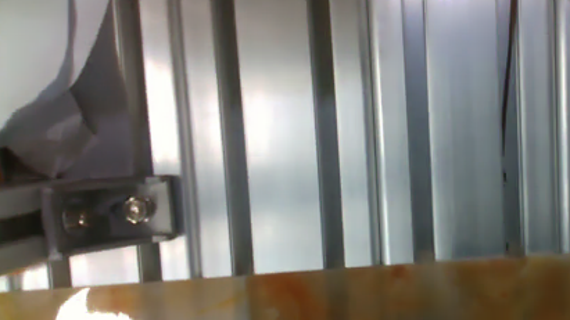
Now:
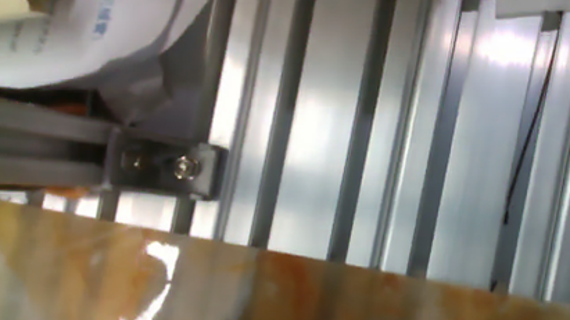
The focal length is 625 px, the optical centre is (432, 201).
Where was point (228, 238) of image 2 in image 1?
[207, 273]
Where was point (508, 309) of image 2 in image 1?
[530, 271]
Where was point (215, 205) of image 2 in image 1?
[183, 241]
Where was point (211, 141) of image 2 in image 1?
[157, 172]
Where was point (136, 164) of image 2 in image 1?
[81, 221]
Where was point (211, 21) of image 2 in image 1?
[117, 30]
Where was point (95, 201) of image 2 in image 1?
[42, 270]
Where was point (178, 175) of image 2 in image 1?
[131, 219]
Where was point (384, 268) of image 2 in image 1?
[389, 260]
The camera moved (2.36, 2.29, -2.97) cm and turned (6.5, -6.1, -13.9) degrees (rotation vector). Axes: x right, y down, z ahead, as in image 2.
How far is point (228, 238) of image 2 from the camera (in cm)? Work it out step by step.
In image 1: (207, 273)
Lens distortion: small
Without the rotation = (207, 273) rotated by (-6.5, 6.1, 13.9) degrees = (258, 294)
Disparity in y = 294 − 238 = 56 px
Pixels from centre = 294 − 201 = 93 px
Depth = (focal length × move down − pixels from centre × move ahead) ÷ disparity = (625 × 2.29 − 93 × (-2.97)) ÷ 56 = (1431.25 − (-276.21)) ÷ 56 = 1707.46 ÷ 56 = 30.5 cm
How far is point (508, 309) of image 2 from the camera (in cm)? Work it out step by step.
In image 1: (530, 271)
Lens distortion: small
Without the rotation = (530, 271) rotated by (-6.5, 6.1, 13.9) degrees = (572, 377)
Disparity in y = 377 − 309 = 68 px
Pixels from centre = 377 − 201 = 176 px
Depth = (focal length × move down − pixels from centre × move ahead) ÷ disparity = (625 × 2.29 − 176 × (-2.97)) ÷ 68 = (1431.25 − (-522.72)) ÷ 68 = 1953.97 ÷ 68 = 28.7 cm
